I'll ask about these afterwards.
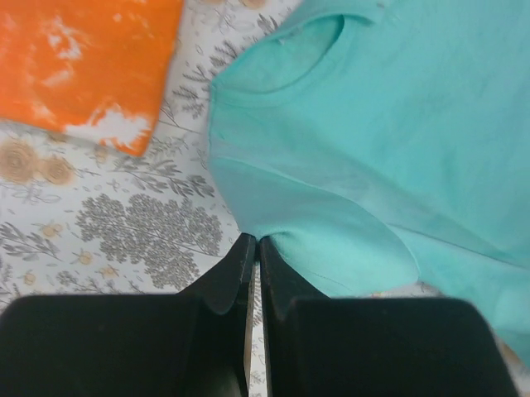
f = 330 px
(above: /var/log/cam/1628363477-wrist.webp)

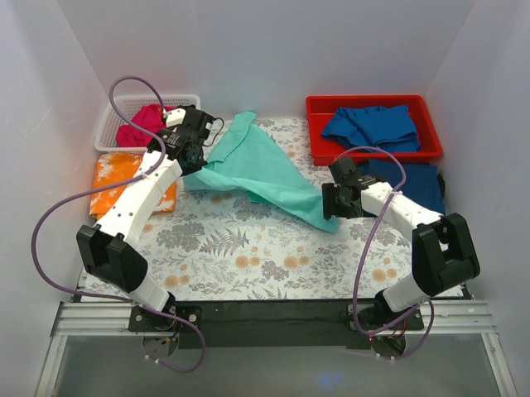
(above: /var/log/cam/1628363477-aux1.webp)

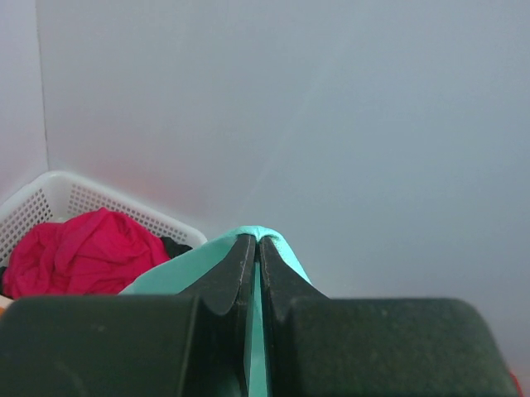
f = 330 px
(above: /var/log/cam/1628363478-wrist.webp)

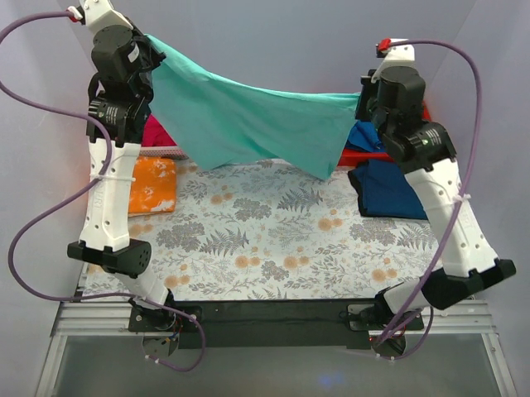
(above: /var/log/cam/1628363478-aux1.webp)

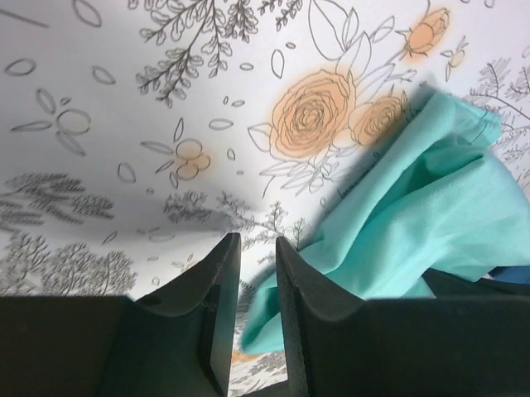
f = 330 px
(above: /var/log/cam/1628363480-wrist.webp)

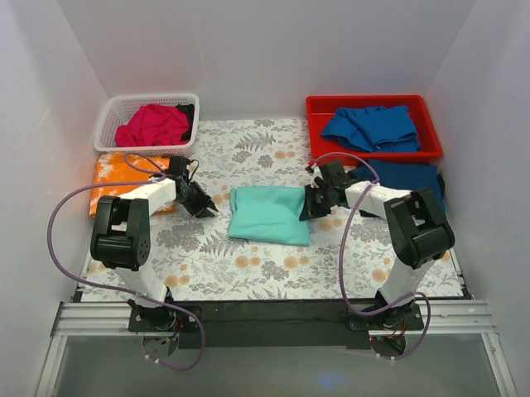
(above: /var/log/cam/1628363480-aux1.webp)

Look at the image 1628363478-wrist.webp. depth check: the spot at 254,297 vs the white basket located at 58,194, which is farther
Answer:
The white basket located at 58,194 sits farther back.
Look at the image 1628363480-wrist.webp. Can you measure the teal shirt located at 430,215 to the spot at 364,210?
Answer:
Around 38 millimeters.
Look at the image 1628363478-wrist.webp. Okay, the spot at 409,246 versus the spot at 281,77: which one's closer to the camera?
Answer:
The nearer one is the spot at 281,77.
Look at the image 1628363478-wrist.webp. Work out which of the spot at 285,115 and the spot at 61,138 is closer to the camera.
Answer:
Closer: the spot at 285,115
